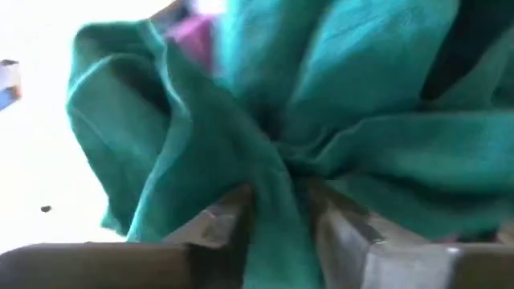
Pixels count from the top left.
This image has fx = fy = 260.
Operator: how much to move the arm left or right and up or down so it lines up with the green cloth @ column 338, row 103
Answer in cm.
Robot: Right: 2.2 cm, up: 3.6 cm
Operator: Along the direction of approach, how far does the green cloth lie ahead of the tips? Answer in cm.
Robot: 0.7 cm
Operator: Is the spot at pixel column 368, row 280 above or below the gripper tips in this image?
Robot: Below
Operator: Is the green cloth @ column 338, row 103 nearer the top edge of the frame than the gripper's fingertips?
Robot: Yes
